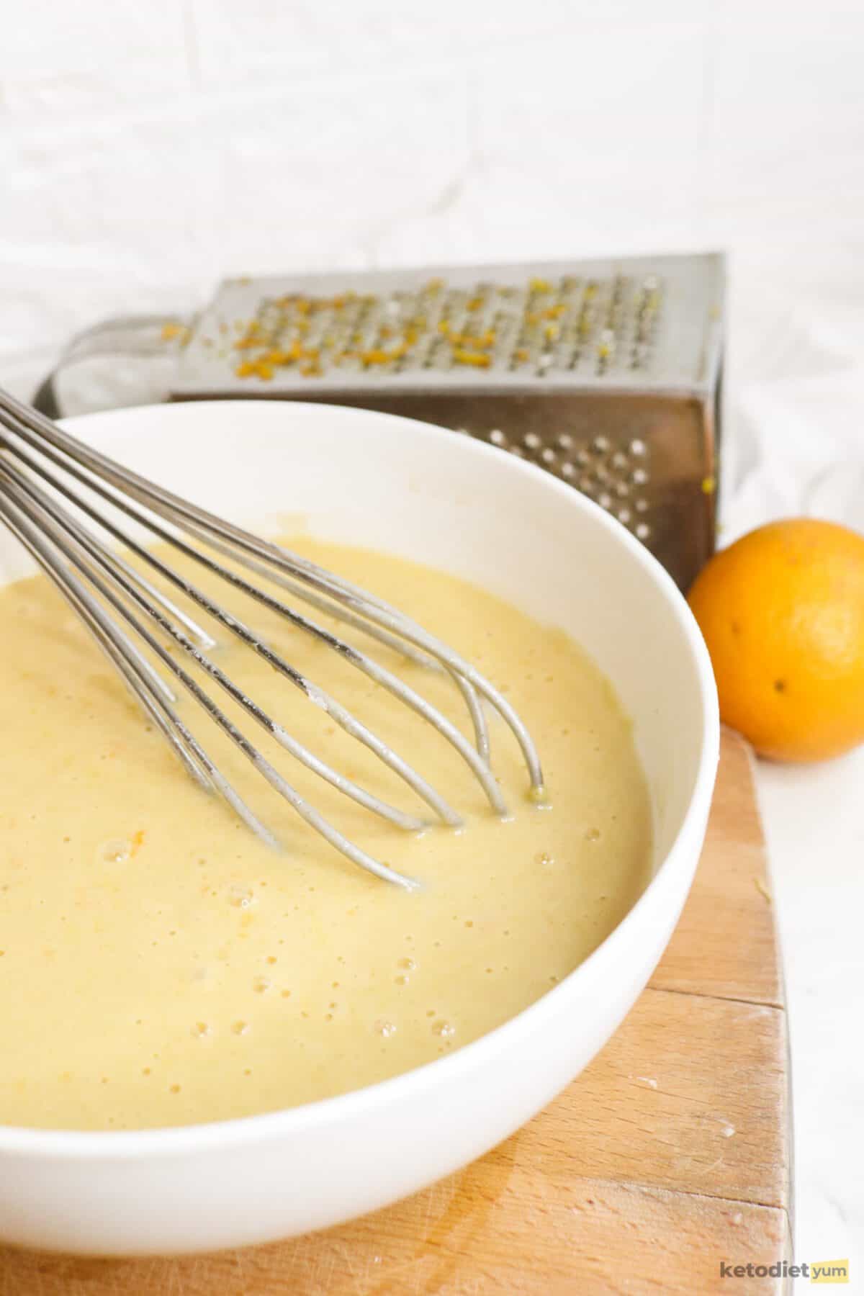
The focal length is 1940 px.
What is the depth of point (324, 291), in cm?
70.8
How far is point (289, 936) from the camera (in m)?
0.487
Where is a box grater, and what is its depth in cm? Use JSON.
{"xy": [509, 371], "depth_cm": 63.8}
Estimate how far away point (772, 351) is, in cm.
85.4
